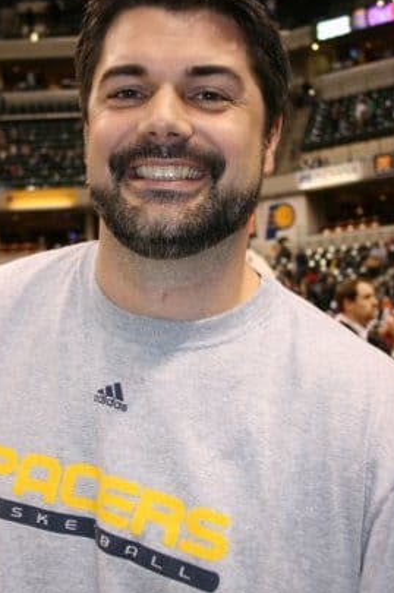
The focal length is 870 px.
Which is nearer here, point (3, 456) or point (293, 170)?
point (3, 456)

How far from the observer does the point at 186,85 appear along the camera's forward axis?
4.33 feet

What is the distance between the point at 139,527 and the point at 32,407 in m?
0.26

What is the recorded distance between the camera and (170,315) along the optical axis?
4.31 feet

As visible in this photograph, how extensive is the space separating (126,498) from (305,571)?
259 mm

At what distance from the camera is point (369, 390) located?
121 centimetres

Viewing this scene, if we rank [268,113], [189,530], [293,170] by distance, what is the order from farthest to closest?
[293,170] → [268,113] → [189,530]

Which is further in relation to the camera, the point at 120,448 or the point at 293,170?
the point at 293,170

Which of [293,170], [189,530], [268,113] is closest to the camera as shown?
[189,530]

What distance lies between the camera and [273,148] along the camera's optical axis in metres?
1.50

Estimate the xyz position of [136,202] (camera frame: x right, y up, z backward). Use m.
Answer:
(-0.09, 0.14, -1.31)

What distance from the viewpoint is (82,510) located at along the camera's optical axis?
1235 millimetres

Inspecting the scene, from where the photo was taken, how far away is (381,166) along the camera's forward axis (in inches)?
923

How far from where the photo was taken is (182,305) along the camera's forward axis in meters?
1.31

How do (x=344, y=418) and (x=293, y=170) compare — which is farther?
(x=293, y=170)

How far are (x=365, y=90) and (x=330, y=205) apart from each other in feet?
12.6

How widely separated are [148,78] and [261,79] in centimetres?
19

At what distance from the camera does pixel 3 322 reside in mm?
1407

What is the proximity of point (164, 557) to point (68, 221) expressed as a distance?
28.5 metres

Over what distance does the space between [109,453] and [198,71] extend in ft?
1.90

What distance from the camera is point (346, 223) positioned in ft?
84.3

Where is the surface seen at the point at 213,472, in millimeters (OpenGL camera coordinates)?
(22, -240, -1192)

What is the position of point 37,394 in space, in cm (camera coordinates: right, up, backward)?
(-24, -15, -131)
